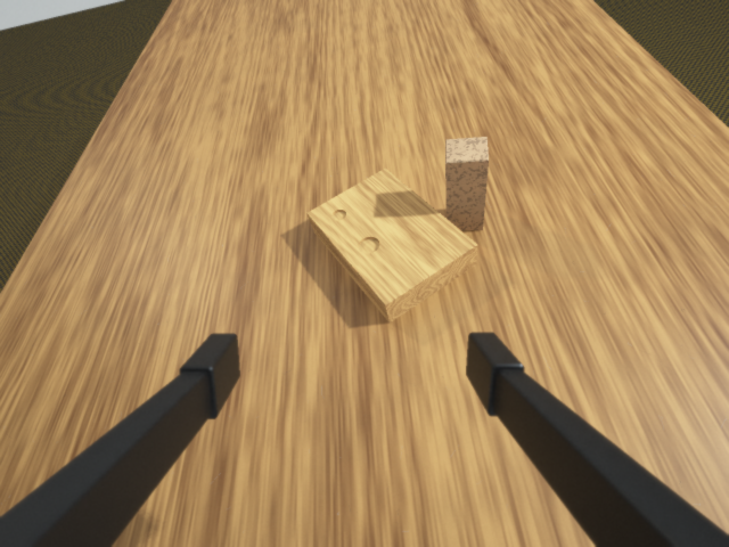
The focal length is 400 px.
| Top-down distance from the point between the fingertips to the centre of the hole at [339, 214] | 0.22 m |
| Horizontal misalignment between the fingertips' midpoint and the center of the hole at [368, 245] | 0.18 m |
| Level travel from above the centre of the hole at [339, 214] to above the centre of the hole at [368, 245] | 0.05 m |
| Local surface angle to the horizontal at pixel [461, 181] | 90° |
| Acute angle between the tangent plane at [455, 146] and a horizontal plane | 0° |
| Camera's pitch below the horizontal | 52° |
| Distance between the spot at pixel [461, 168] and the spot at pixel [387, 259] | 0.10 m |
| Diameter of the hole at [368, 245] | 0.02 m |
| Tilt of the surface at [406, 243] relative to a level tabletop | 0° |
